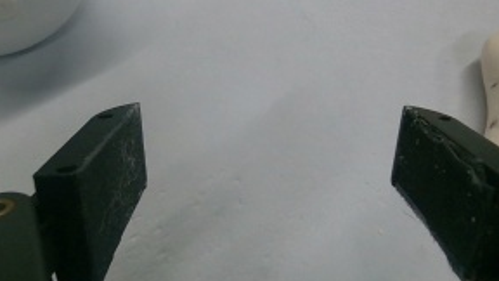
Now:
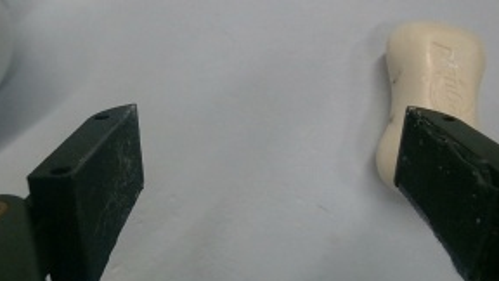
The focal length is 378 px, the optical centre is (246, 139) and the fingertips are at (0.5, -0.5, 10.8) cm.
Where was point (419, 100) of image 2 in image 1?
out of view
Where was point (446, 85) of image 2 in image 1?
out of view
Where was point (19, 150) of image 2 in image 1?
[67, 104]
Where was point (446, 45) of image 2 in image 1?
out of view
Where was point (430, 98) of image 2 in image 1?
out of view
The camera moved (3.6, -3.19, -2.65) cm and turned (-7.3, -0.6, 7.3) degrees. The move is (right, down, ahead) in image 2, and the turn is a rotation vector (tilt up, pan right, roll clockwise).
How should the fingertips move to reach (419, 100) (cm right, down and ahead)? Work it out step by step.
In image 1: out of view, so can't triangulate
Estimated depth ≈ 17.9 cm
Right of the camera = (x - centre x) × depth / focal length = (419 - 246) × 17.9 / 378 = 8.2 cm
Down from the camera = (y - centre y) × depth / focal length = (100 - 139) × 17.9 / 378 = -1.8 cm
From the fingertips = (right, down, depth) - fingertips = (8.2, -1.8, 17.9) - (0.5, -0.5, 10.8) = (7.7, -1.3, 7.1) cm
If I closed now, would that point be between the fingertips? no
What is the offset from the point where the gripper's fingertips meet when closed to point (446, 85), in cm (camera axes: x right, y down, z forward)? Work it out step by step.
In image 1: out of view, so can't triangulate
Estimated depth ≈ 17.8 cm
Right of the camera = (x - centre x) × depth / focal length = (446 - 246) × 17.8 / 378 = 9.4 cm
Down from the camera = (y - centre y) × depth / focal length = (85 - 139) × 17.8 / 378 = -2.5 cm
From the fingertips = (right, down, depth) - fingertips = (9.4, -2.5, 17.8) - (0.5, -0.5, 10.8) = (8.9, -2.0, 7.0) cm
If I closed now, would that point be between the fingertips? no
